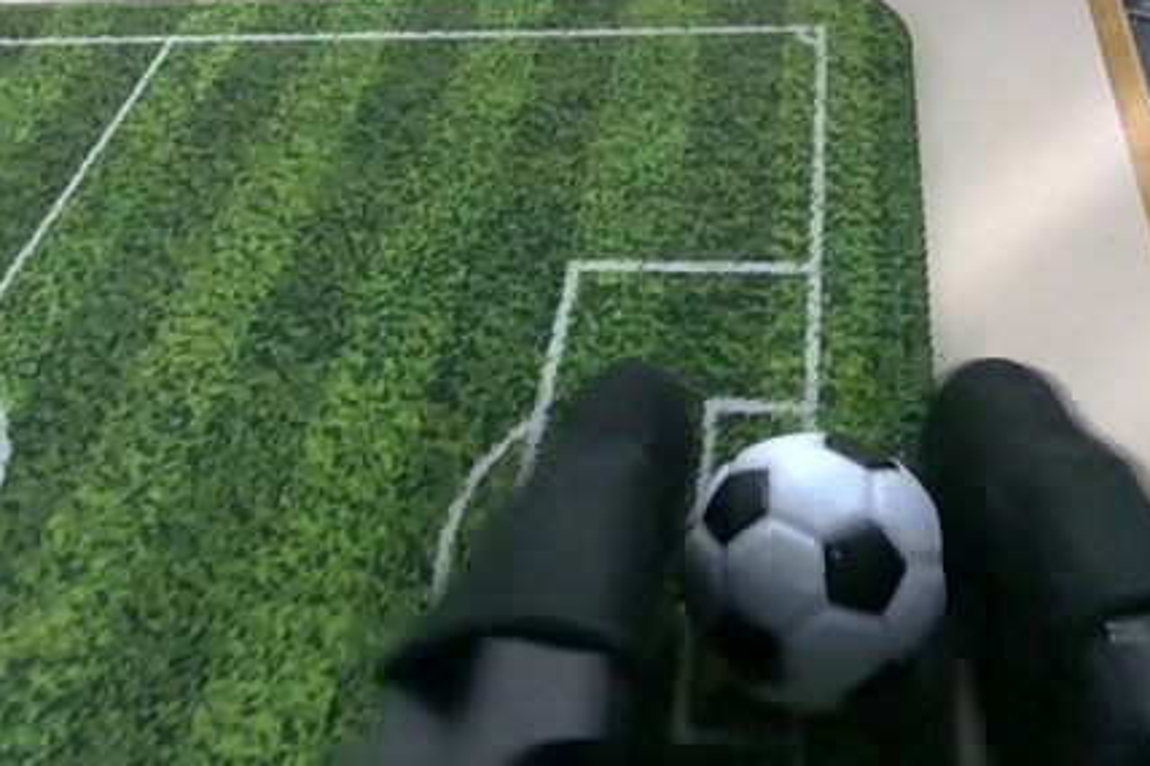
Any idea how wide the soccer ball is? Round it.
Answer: about 2 centimetres
